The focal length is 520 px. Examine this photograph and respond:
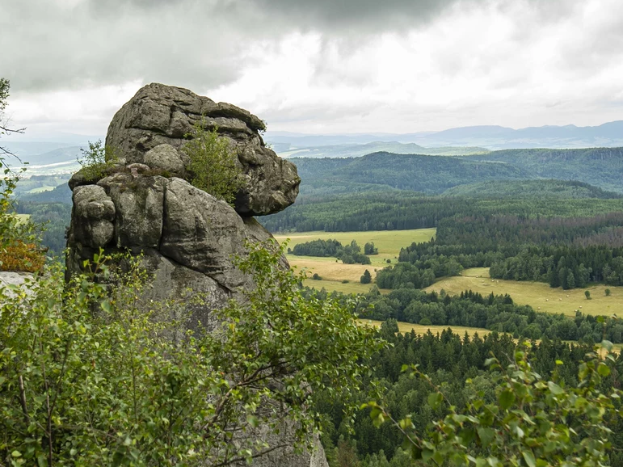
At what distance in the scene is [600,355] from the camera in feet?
22.8

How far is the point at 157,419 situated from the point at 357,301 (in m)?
6.90

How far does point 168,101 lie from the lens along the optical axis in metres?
35.4

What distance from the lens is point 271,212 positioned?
119 feet

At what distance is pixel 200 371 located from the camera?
9.90 meters

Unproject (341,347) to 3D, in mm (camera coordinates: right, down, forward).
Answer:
(698, 2737, 12576)

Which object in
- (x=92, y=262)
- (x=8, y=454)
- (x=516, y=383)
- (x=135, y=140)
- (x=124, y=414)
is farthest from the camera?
(x=135, y=140)

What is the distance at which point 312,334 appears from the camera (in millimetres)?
12235

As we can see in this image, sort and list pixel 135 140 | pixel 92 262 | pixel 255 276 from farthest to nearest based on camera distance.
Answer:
pixel 135 140 > pixel 92 262 > pixel 255 276

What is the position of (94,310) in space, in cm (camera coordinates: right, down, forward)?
(-960, 340, 2241)

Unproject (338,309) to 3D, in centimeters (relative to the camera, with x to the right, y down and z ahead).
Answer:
(65, 185, 1274)

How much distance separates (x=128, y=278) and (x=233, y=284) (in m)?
12.9

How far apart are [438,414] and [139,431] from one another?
4.75m

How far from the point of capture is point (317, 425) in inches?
519

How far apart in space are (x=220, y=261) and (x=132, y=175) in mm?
6996

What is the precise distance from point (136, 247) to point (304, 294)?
1369 cm

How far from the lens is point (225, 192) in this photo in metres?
31.1

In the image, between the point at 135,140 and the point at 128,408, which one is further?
the point at 135,140

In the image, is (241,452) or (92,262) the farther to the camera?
(92,262)

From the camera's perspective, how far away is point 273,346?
12.7m

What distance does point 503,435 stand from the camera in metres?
6.62

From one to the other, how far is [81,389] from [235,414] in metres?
3.49

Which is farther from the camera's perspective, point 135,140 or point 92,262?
point 135,140
